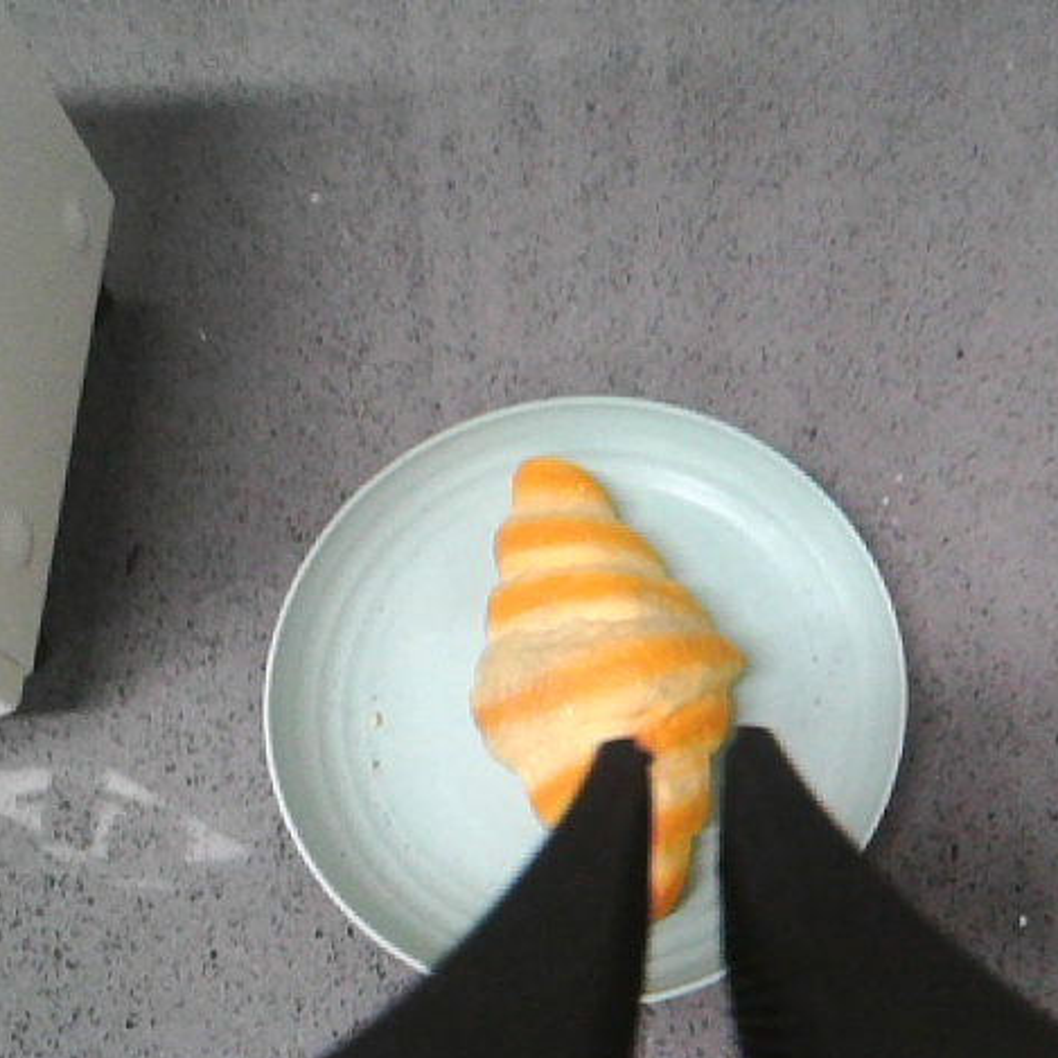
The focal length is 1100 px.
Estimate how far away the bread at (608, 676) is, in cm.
33.7
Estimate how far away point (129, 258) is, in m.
0.449
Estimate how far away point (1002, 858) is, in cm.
35.5
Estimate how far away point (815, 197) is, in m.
0.482
